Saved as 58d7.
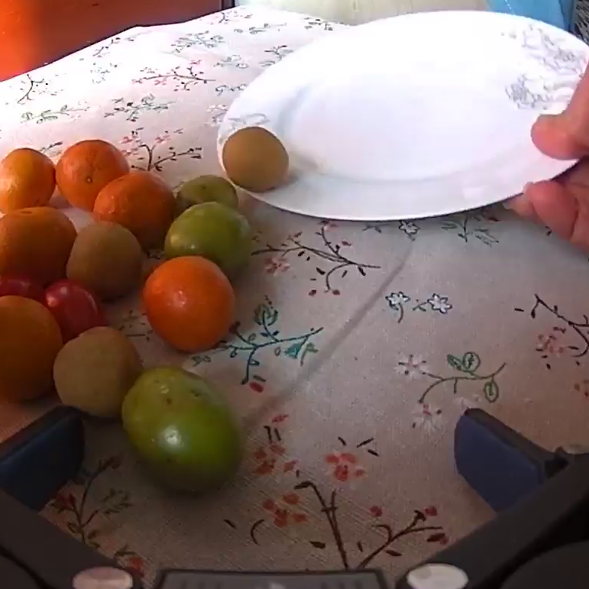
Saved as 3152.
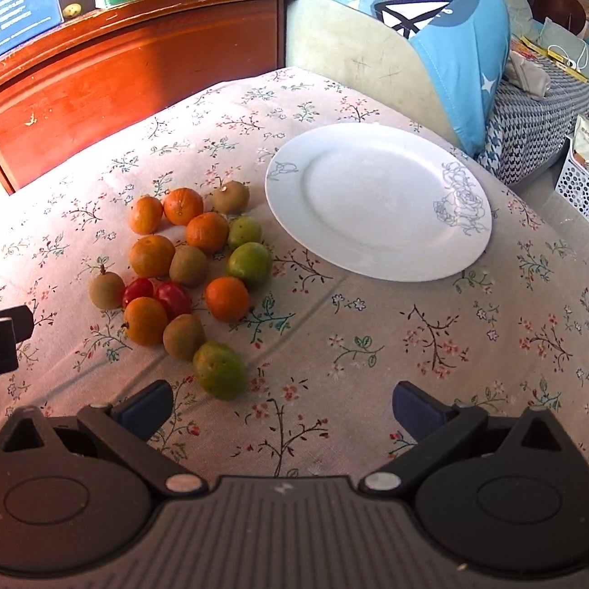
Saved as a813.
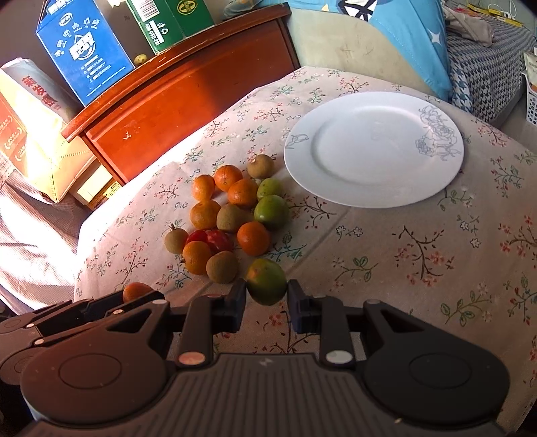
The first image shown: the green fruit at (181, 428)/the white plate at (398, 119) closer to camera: The green fruit.
